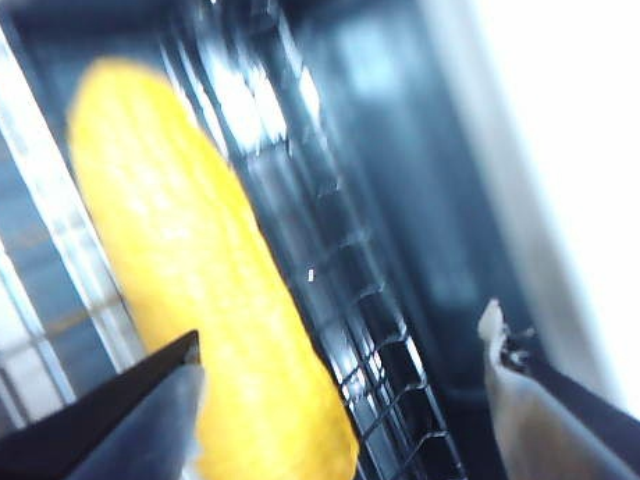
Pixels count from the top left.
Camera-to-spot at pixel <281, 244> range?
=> I'd say 292 millimeters.
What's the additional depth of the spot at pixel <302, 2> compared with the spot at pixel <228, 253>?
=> 121 millimeters, approximately.
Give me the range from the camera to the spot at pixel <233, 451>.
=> I'd say 106 millimeters.
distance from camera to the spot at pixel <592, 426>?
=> 76 millimeters, roughly.
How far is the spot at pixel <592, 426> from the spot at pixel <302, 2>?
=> I get 267 millimeters.
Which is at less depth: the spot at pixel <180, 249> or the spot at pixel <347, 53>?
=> Looks like the spot at pixel <180, 249>.
